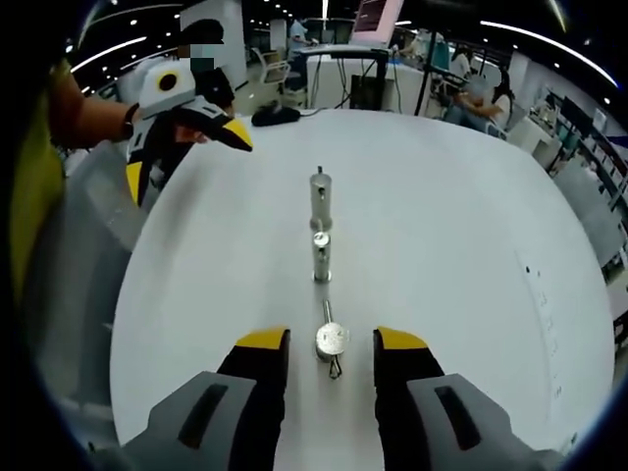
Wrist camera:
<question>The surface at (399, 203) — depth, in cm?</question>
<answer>26.3 cm</answer>
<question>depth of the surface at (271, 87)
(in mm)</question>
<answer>3046 mm</answer>
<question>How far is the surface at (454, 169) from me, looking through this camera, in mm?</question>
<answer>327 mm</answer>
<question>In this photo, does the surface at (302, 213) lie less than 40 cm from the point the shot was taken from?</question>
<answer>Yep</answer>
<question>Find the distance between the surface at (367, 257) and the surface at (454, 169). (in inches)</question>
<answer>11.0 in</answer>
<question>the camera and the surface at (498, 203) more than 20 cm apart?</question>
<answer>Yep</answer>
